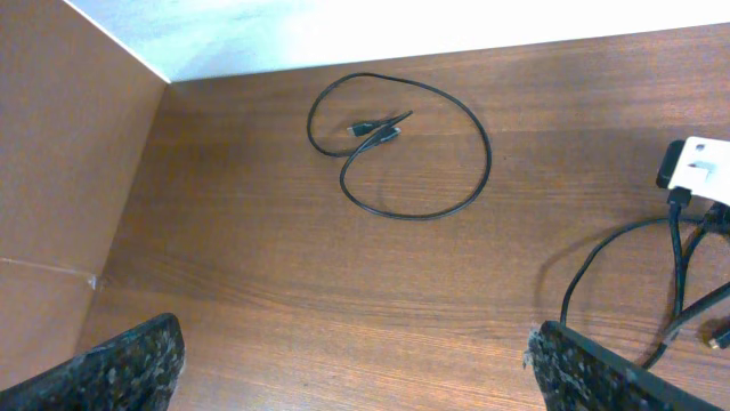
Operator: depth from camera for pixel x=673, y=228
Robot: 16.1 in.
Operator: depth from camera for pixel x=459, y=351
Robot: 17.3 in.
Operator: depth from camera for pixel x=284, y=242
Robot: 22.2 in.
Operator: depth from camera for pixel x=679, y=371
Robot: 14.6 in.
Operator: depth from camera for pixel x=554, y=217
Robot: 18.0 in.
